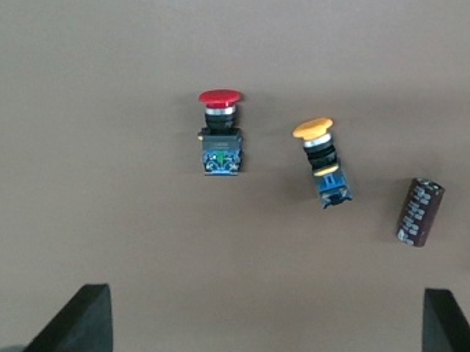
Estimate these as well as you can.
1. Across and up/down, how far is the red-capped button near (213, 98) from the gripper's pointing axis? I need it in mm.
Shift 73 millimeters to the left and 30 millimeters up.
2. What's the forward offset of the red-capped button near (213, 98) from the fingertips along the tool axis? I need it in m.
0.337 meters more.
